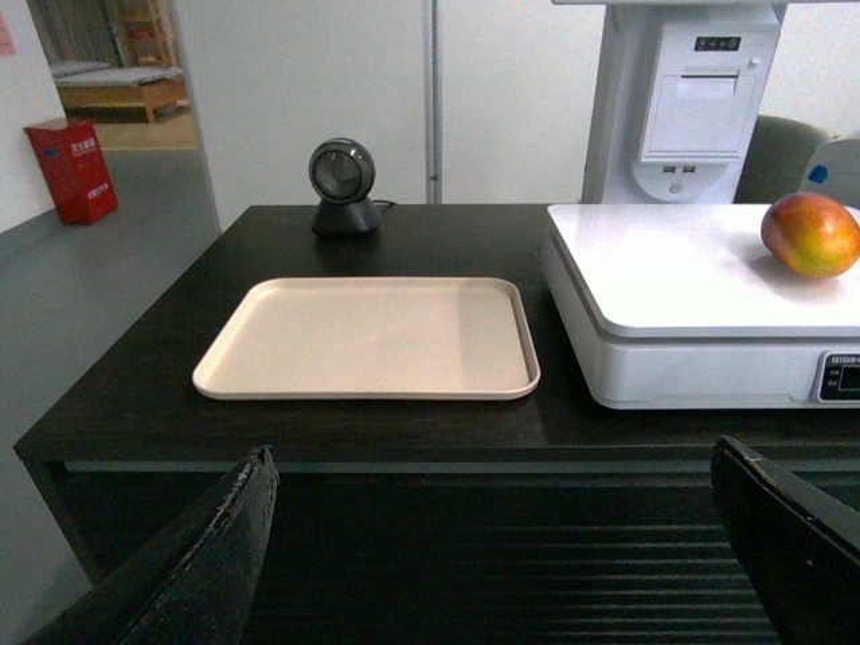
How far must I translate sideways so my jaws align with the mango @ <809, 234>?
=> Right 279 mm
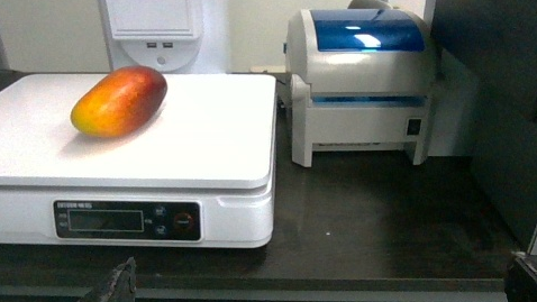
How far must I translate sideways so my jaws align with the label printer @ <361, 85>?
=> Right 86 mm
